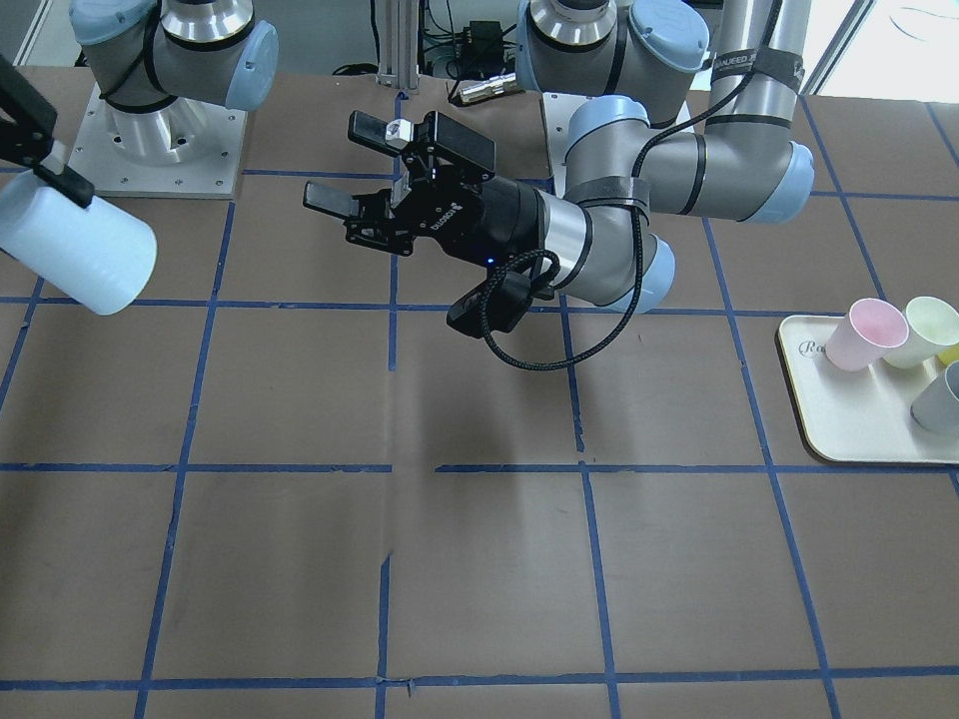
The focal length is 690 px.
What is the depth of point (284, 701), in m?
0.719
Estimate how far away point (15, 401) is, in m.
0.869
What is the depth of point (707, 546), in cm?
82.4
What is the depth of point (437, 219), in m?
0.558
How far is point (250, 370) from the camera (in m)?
0.908
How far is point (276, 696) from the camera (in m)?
0.720
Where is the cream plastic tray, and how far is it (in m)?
(863, 414), 0.913 m
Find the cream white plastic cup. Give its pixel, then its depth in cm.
(933, 326), 92.9 cm
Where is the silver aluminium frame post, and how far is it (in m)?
(399, 35), 1.111 m
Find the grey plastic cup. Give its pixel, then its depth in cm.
(956, 398), 86.2 cm
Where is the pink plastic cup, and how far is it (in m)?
(870, 329), 0.933 m
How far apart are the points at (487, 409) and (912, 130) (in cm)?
94.1
